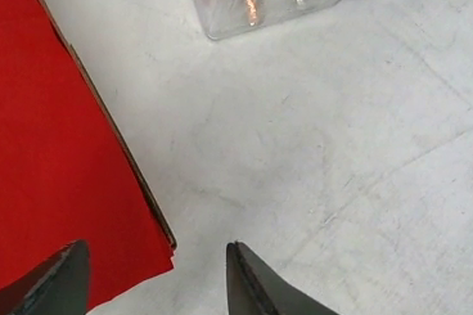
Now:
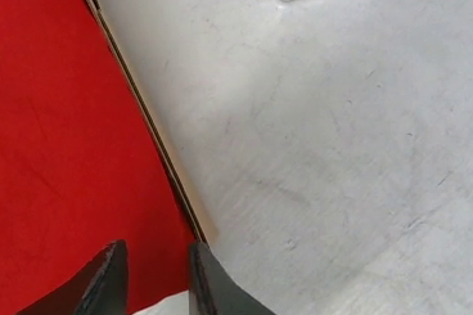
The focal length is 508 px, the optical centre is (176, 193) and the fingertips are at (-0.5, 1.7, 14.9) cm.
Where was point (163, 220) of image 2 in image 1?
[134, 223]
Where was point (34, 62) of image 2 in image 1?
[9, 89]
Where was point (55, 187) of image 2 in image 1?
[37, 196]
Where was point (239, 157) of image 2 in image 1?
[183, 171]
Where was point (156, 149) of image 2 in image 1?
[127, 161]
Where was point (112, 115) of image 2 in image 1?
[87, 131]
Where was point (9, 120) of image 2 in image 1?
out of view
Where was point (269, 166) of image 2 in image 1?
[209, 177]
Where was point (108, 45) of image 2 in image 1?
[80, 73]
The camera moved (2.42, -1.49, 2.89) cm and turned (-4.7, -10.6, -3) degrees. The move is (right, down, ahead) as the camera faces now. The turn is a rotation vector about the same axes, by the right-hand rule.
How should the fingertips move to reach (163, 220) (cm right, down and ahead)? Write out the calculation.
In image 1: (134, 223)
Lens distortion: small
With the camera's turn undone = (134, 223) rotated by (4.7, 10.6, 3) degrees = (228, 181)
Disparity in x = 228 − 163 = 65 px
Pixels from centre = 228 − 176 = 52 px
Depth = (focal length × move right − pixels from centre × move ahead) ÷ disparity = (508 × 2.42 − 52 × 2.89) ÷ 65 = (1229.36 − 150.28) ÷ 65 = 1079.08 ÷ 65 = 16.6 cm
Right of the camera = (x − centre x) × depth ÷ focal length = (163 − 176) × 16.6 ÷ 508 = -0.4 cm
Down from the camera = (y − centre y) × depth ÷ focal length = (220 − 193) × 16.6 ÷ 508 = 0.9 cm
Offset = (right, down, depth) − fingertips = (-0.4, 0.9, 16.6) − (-0.5, 1.7, 14.9) = (0.1, -0.8, 1.7) cm
Between the fingers? no
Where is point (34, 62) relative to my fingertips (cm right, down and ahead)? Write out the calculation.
In image 1: (9, 89)
Lens distortion: small
With the camera's turn undone = (9, 89) rotated by (4.7, 10.6, 3) degrees = (112, 44)
Disparity in x = 112 − 34 = 78 px
Pixels from centre = 112 − 176 = -64 px
Depth = (focal length × move right − pixels from centre × move ahead) ÷ disparity = (508 × 2.42 − (-64) × 2.89) ÷ 78 = (1229.36 − (-184.96)) ÷ 78 = 1414.32 ÷ 78 = 18.1 cm
Right of the camera = (x − centre x) × depth ÷ focal length = (34 − 176) × 18.1 ÷ 508 = -5.1 cm
Down from the camera = (y − centre y) × depth ÷ focal length = (62 − 193) × 18.1 ÷ 508 = -4.7 cm
Offset = (right, down, depth) − fingertips = (-5.1, -4.7, 18.1) − (-0.5, 1.7, 14.9) = (-4.6, -6.4, 3.2) cm
Between the fingers? no
